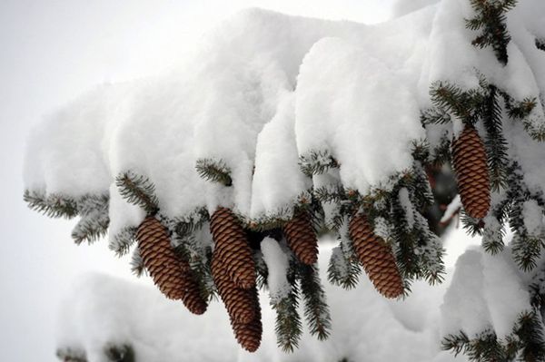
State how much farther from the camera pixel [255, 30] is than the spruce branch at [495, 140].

Depth difference is 0.136m.

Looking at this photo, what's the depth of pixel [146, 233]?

Pixel [146, 233] sits about 0.822m away.

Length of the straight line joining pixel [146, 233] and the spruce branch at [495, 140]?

My estimate is 0.451m.

